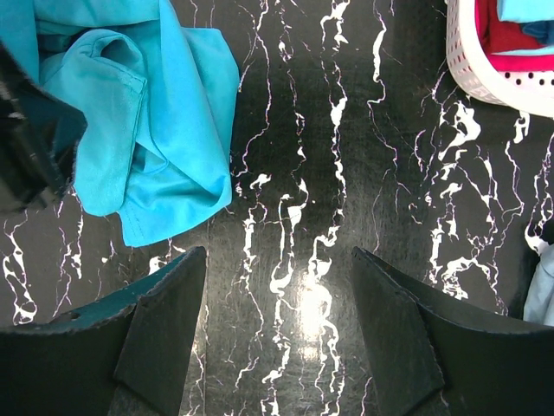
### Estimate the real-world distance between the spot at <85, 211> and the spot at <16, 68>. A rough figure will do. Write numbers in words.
two hundred twenty-three millimetres

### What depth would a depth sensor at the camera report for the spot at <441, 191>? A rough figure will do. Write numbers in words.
three hundred thirty-five millimetres

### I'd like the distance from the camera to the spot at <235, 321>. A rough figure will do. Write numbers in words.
three hundred sixty millimetres

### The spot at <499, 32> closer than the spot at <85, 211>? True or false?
true

